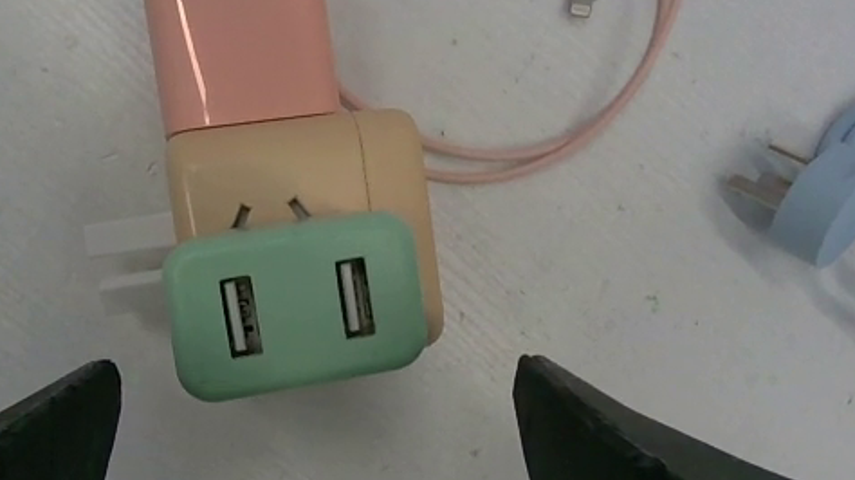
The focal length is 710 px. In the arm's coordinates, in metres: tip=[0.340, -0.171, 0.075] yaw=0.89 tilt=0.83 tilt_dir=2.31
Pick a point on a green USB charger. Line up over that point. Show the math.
Green USB charger: at (314, 300)
Spot straight below the gripper: (317, 376)
Offset right in the picture ≈ -0.002 m
Offset up in the picture ≈ 0.017 m
Picture right, in the arm's axes = (cos(yaw), sin(yaw)) = (cos(0.89), sin(0.89)) = (0.629, 0.777)
Picture up, in the arm's axes = (-sin(yaw), cos(yaw)) = (-0.777, 0.629)
Move = offset right * picture right + offset up * picture up = -0.002 * (0.629, 0.777) + 0.017 * (-0.777, 0.629) = (-0.014, 0.009) m
New position = tip + move = (0.340, -0.171) + (-0.014, 0.009) = (0.326, -0.162) m
Length of the move = sqrt((-0.014)^2 + 0.009^2) = 0.017 m
Lined up already (within 0.02 m)? 0.017 < 0.02, so yes
